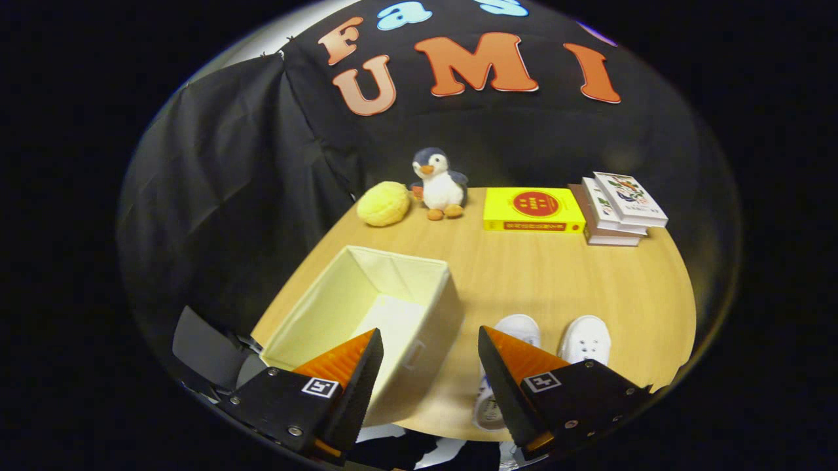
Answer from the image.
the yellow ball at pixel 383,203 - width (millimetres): 174
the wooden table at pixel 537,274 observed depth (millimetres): 384
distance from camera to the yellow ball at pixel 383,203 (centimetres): 59.2
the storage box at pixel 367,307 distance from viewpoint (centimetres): 39.1
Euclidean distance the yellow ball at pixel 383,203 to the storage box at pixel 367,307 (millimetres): 339
